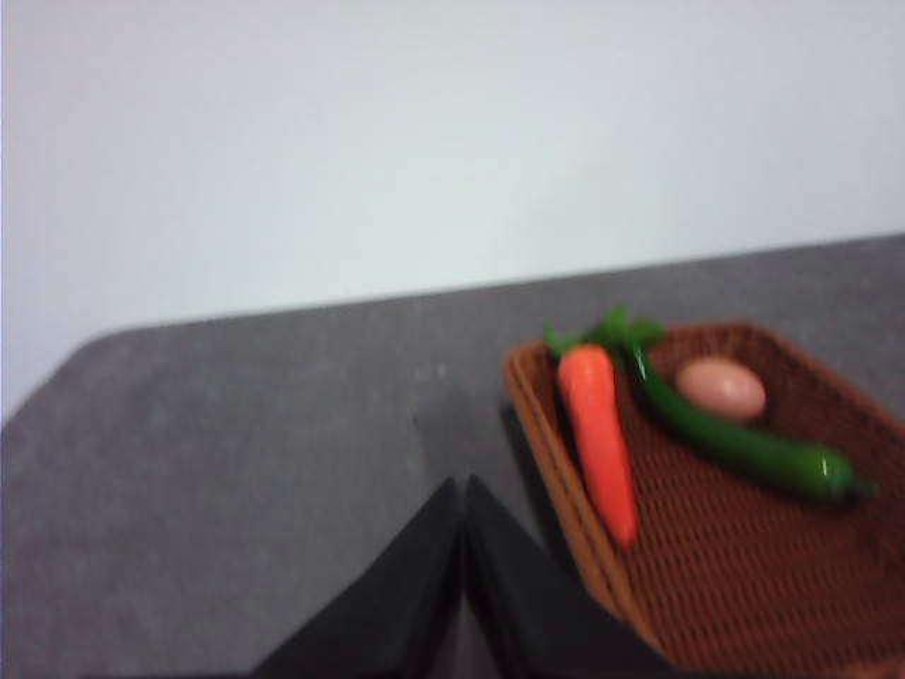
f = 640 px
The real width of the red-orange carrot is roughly 2.8 centimeters.
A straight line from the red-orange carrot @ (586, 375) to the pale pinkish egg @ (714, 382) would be 9.0 centimeters long.
